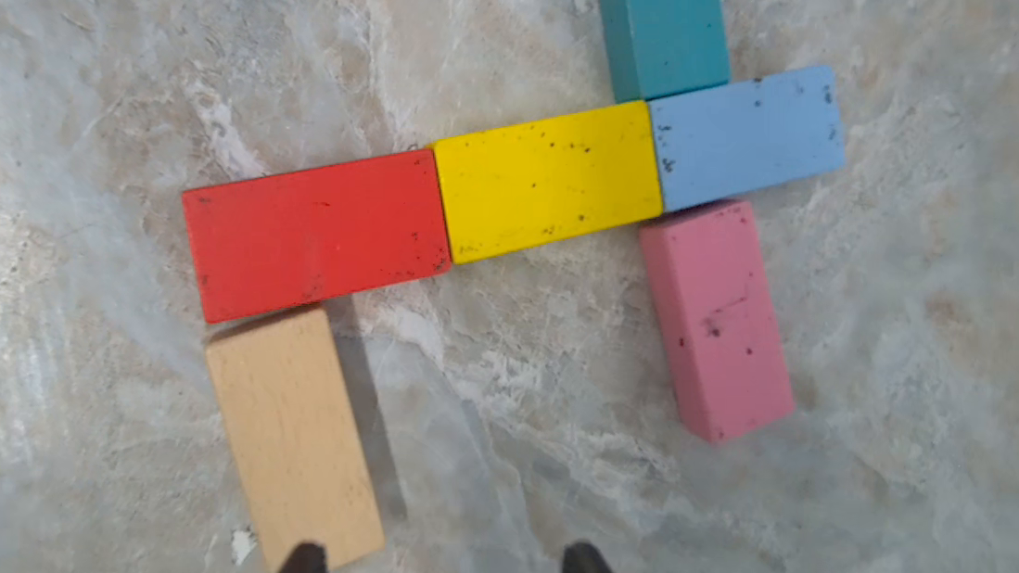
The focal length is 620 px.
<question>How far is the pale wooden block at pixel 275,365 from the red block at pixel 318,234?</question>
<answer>around 1.2 in</answer>
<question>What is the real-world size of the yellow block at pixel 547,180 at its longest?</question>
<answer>around 2.4 in</answer>
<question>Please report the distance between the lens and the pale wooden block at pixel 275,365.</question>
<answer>around 5.9 in</answer>
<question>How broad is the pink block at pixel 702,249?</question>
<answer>around 1.3 in</answer>
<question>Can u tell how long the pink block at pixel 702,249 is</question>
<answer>around 2.4 in</answer>
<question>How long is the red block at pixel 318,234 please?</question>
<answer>around 2.3 in</answer>
